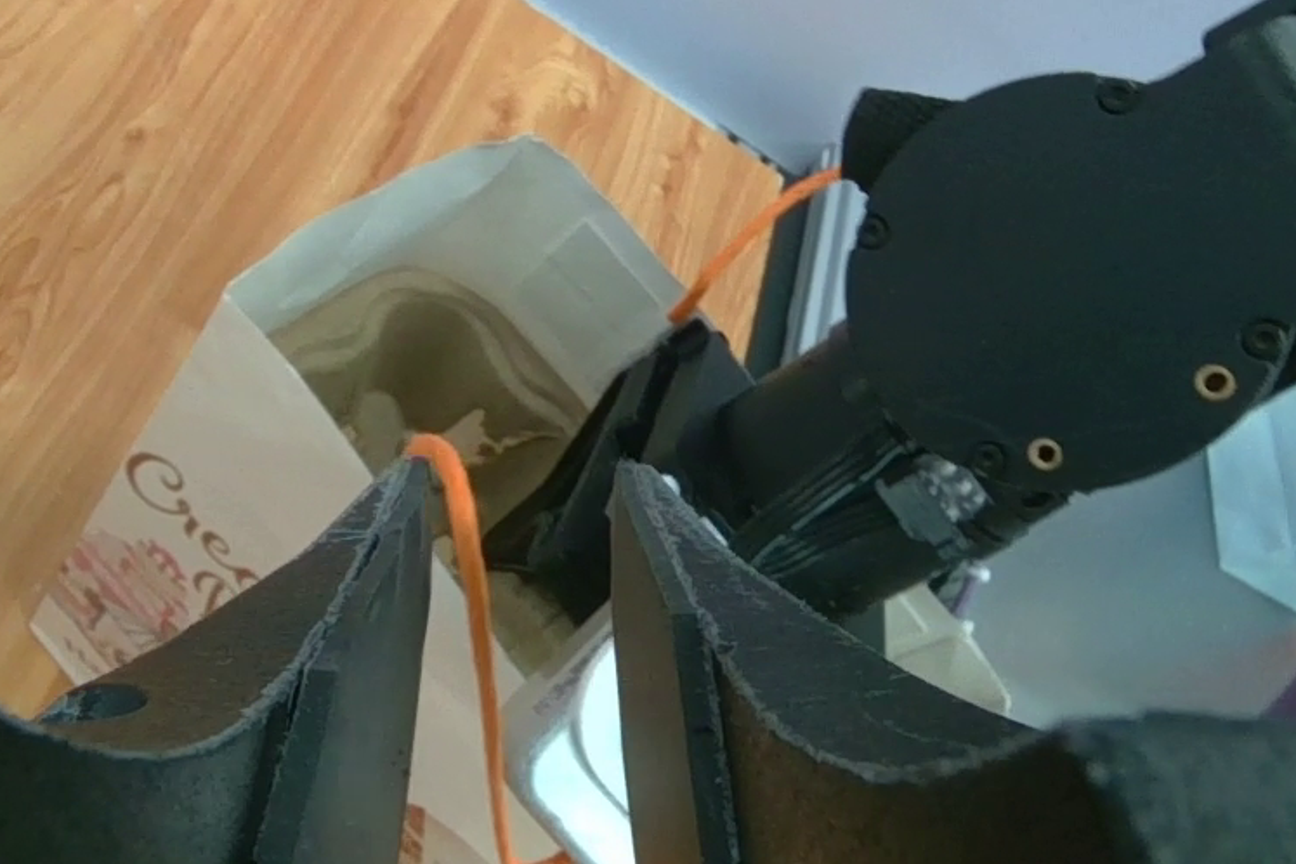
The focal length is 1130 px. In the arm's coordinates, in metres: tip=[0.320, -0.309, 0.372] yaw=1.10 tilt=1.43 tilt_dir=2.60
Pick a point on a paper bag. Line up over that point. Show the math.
Paper bag: pixel (465, 297)
Going straight down, the gripper lands at: (105, 839)
Offset right in the image ≈ 0.046 m
Offset up in the image ≈ 0.126 m
Image right, in the arm's axes = (cos(yaw), sin(yaw)) = (cos(1.10), sin(1.10)) = (0.454, 0.891)
Image up, in the arm's axes = (-sin(yaw), cos(yaw)) = (-0.891, 0.454)
Move = offset right * image right + offset up * image up = 0.046 * (0.454, 0.891) + 0.126 * (-0.891, 0.454) = (-0.091, 0.098) m
Target = tip + move = (0.320, -0.309) + (-0.091, 0.098) = (0.229, -0.211) m
Distance to move = sqrt((-0.091)^2 + 0.098^2) = 0.134 m
Lined up to begin with (within 0.02 m)? 0.134 >= 0.02, so no
